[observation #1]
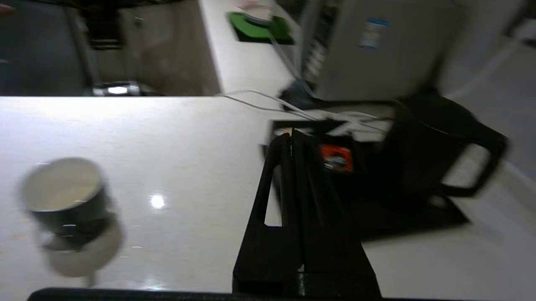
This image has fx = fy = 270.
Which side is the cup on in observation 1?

Left.

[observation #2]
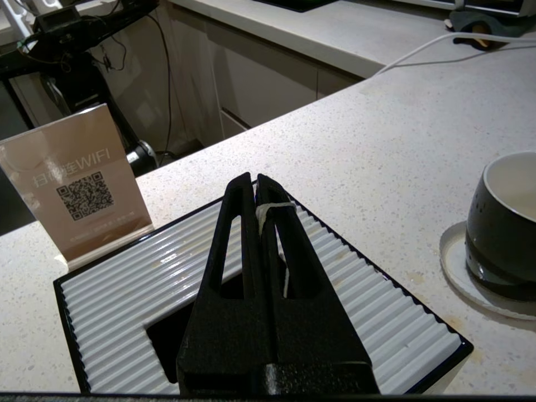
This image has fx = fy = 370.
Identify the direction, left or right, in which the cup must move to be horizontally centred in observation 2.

Left.

